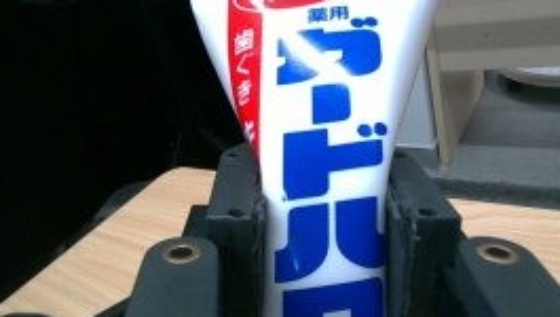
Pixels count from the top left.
Question: At what distance from the camera does the spot at pixel (182, 83) appear? Round it.
Answer: about 5 feet

Question: Which is the more distant of the spot at pixel (417, 195) and the spot at pixel (58, 159)?
Answer: the spot at pixel (58, 159)

Question: Checking: how far is the spot at pixel (62, 94) from my camera right now? Round it.
Answer: about 4 feet

Question: Of the spot at pixel (241, 280) and the spot at pixel (189, 136), is the latter farther from the camera?
Answer: yes

